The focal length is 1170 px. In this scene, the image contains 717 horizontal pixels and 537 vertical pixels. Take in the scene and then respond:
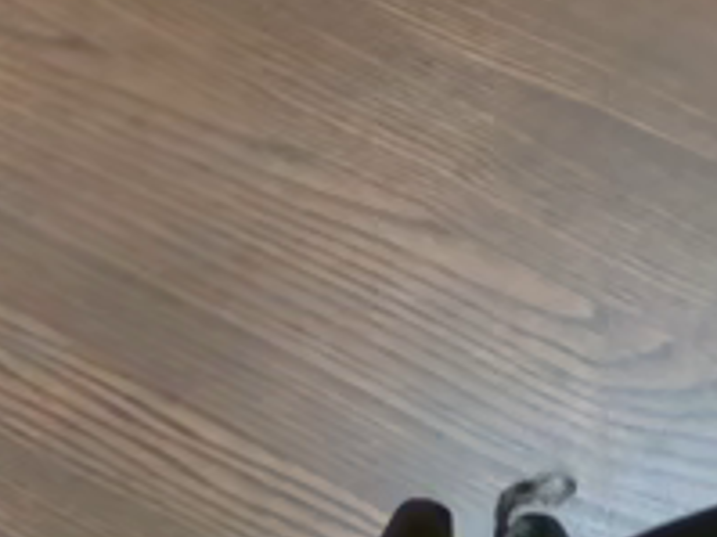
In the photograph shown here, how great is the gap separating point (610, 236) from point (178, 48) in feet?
0.719

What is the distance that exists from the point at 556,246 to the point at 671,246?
55 mm

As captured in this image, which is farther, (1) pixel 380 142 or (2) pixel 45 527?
(1) pixel 380 142

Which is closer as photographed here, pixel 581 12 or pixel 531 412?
pixel 531 412

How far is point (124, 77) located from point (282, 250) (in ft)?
0.361

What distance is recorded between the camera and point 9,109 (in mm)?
542

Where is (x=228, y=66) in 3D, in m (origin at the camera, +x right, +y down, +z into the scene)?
(-0.059, -0.095, 0.550)

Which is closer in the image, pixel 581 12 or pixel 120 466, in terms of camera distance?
pixel 120 466

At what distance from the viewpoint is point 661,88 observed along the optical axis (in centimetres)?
55.6

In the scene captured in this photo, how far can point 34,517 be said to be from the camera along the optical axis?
50.1 centimetres

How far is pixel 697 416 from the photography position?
519 mm

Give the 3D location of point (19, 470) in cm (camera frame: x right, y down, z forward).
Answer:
(-13.6, 8.0, 50.5)

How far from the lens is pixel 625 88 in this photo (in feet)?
1.821

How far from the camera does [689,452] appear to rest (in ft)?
1.689

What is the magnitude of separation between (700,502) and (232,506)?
0.200 meters

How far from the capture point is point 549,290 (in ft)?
1.739

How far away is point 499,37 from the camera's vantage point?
559 millimetres

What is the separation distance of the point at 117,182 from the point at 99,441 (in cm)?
11.3

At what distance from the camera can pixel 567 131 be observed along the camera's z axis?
549 millimetres

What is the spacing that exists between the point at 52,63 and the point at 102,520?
20.4 cm

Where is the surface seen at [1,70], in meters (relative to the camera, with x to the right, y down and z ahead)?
(-0.160, -0.091, 0.546)
